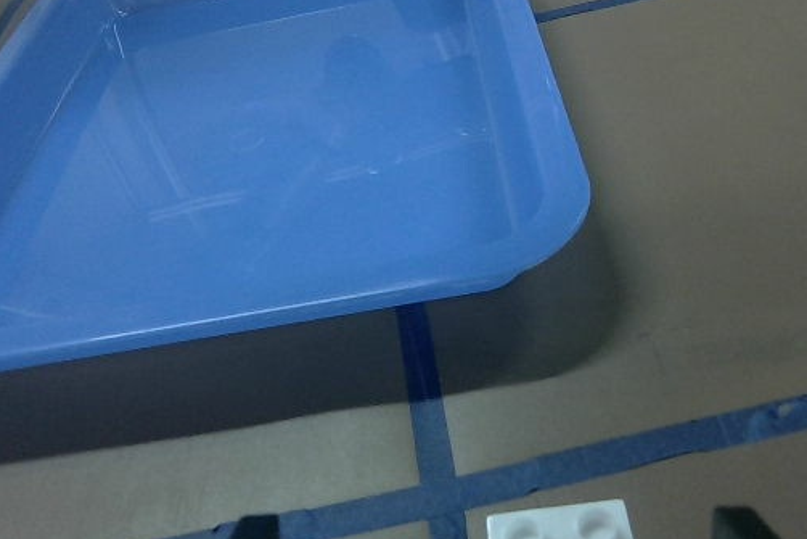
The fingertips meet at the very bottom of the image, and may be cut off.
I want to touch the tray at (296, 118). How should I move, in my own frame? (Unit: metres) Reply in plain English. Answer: 0.078 meters left, 0.104 meters up and 0.199 meters forward, relative to the hand.
